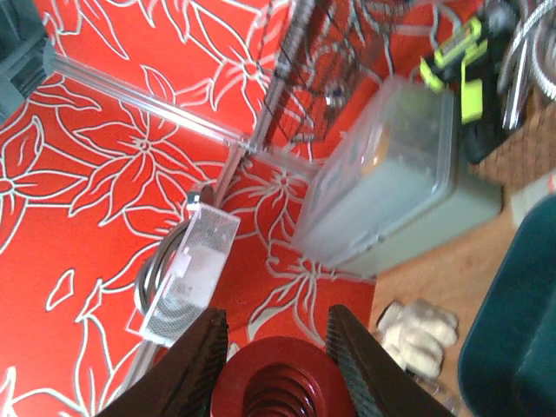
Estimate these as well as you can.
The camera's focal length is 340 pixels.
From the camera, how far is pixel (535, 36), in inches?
approximately 14.5in
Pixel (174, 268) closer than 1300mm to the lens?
yes
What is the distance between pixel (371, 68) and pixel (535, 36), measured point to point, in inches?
approximately 10.9in
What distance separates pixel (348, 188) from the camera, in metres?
approximately 0.560m
